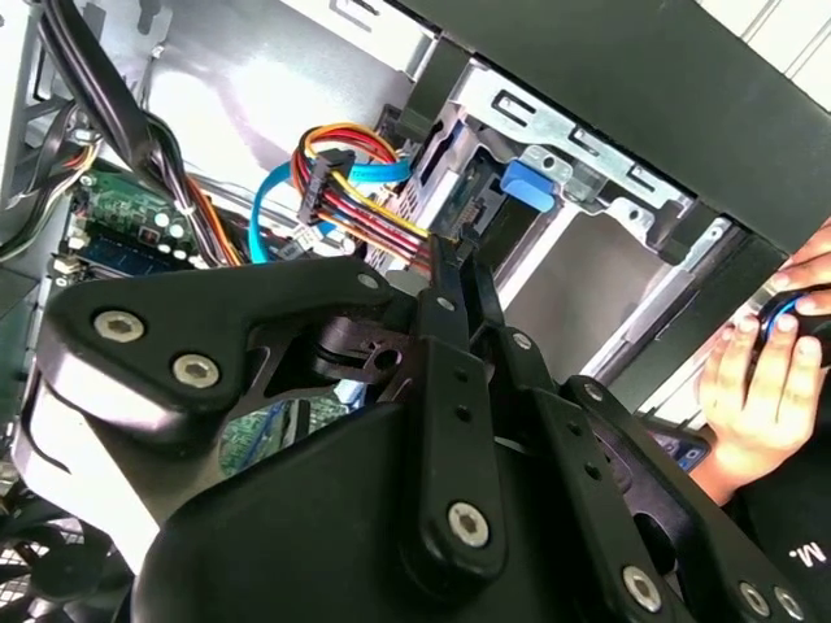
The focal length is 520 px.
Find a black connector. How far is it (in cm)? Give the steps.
Location: (333, 161)
Edges: (307, 225), (339, 150)
Apparent size = sqrt((339 - 307)^2 + (225 - 150)^2) = 82 px
Physical size ≈ 2.6 cm
Distance = focal length * physical size / apparent size = 520 * 2.6 / 82 = 16.5 cm
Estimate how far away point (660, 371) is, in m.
0.18
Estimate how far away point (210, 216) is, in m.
0.25
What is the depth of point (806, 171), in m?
0.15
